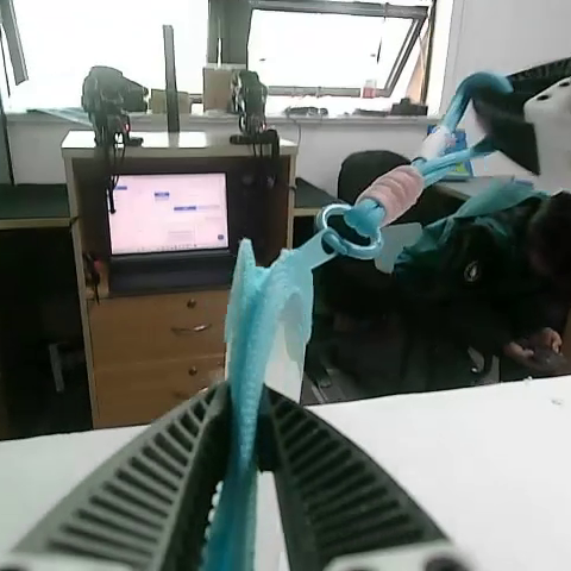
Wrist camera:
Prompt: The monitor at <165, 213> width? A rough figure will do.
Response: 8 inches.

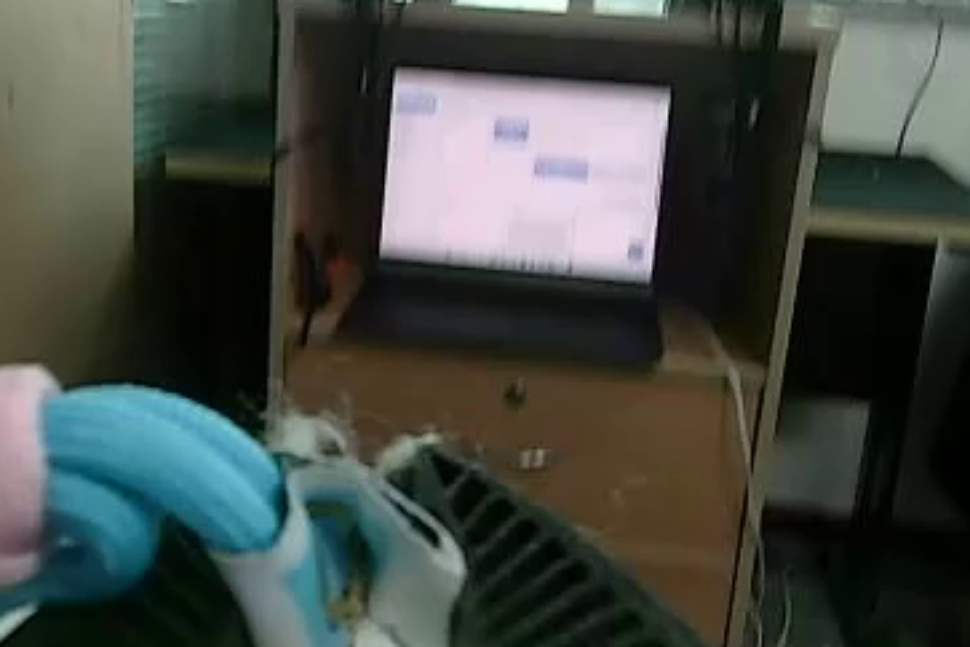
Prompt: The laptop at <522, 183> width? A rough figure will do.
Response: 13 inches.

